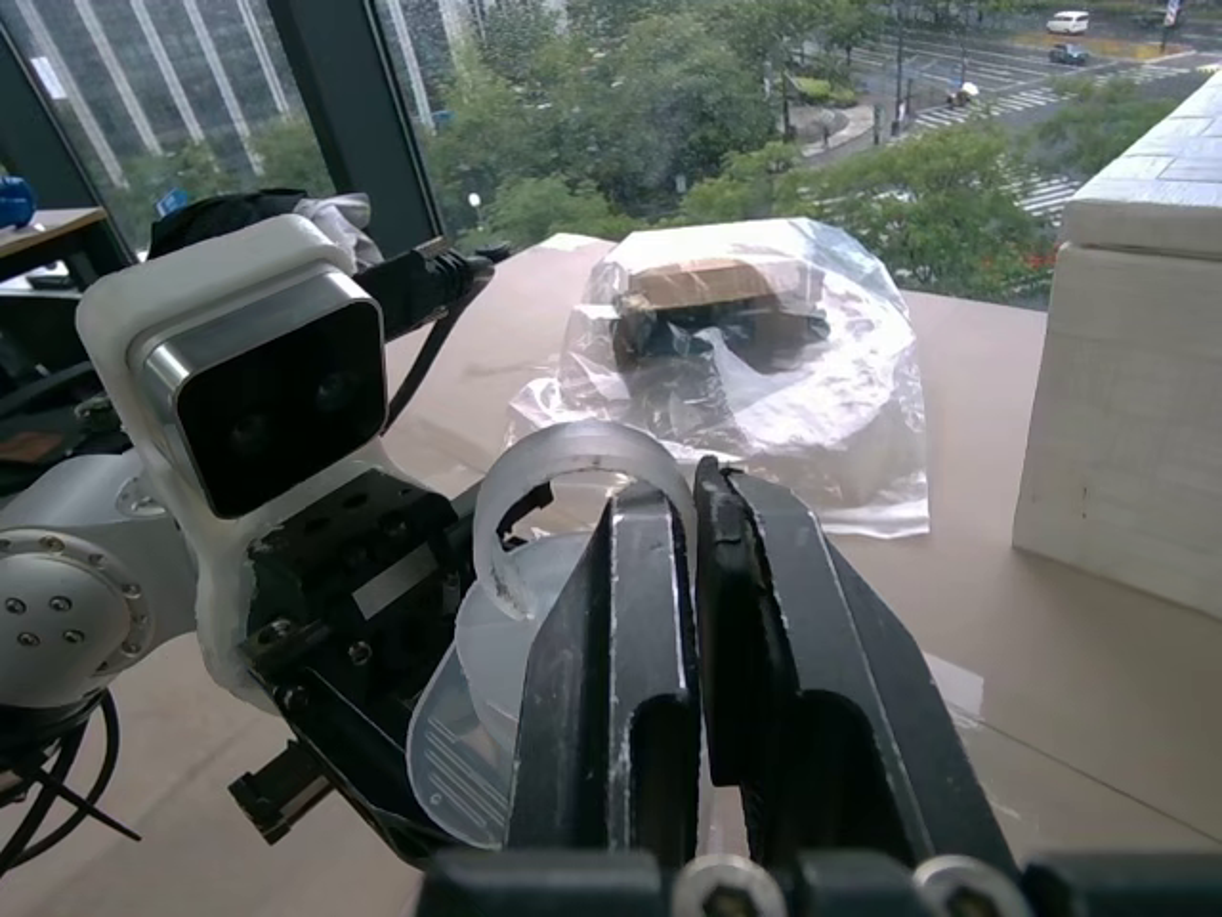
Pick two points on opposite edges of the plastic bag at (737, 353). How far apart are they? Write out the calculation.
Real size ≈ 23.8 cm
Endpoints: (576, 308), (924, 405)
Size in the image = sqrt((924 - 576)^2 + (405 - 308)^2) = 361 px
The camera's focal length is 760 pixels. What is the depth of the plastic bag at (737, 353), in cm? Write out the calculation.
Distance = focal length * real size / size in the image = 760 * 23.8 / 361 = 50.1 cm
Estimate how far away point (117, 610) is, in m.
0.213
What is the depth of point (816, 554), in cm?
7.5
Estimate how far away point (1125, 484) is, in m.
0.327
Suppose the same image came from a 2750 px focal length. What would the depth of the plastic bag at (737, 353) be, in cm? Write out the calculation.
Distance = focal length * real size / size in the image = 2750 * 23.8 / 361 = 181.3 cm
